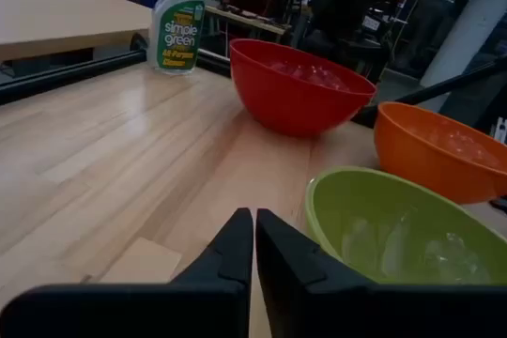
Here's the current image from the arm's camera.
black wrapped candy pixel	black wrapped candy not found
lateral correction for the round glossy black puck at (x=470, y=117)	not found
